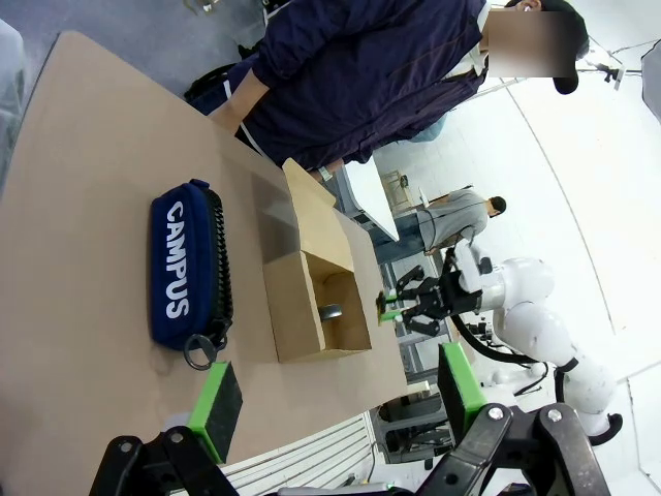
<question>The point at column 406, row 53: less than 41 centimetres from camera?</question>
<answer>No.</answer>
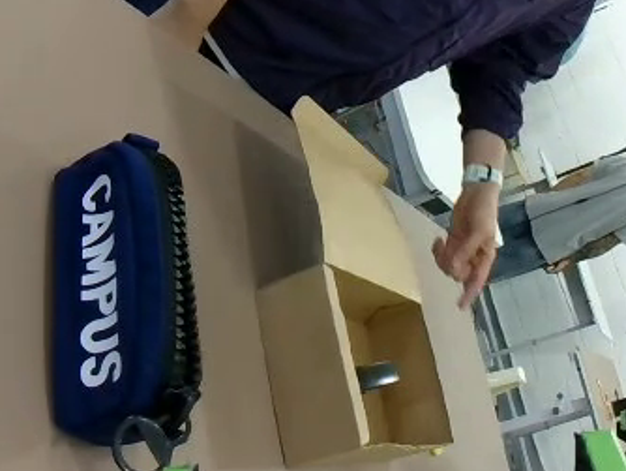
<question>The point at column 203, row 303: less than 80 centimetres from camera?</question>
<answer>Yes.</answer>
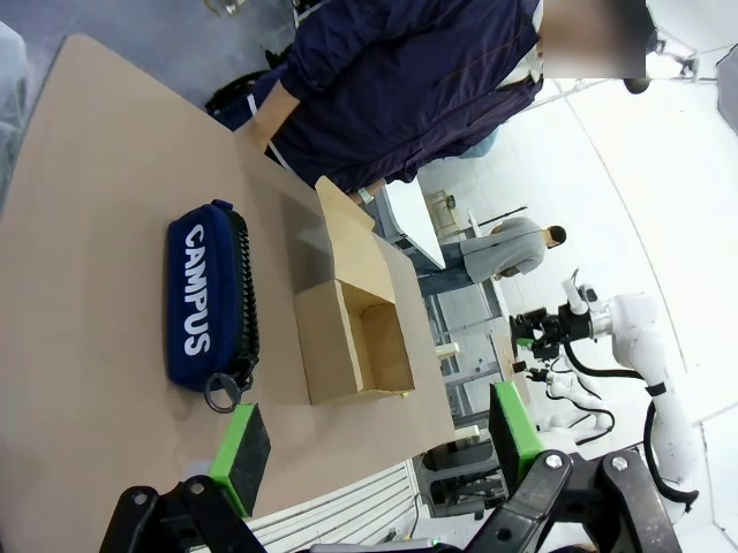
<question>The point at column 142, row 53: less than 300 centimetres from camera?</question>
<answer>Yes.</answer>
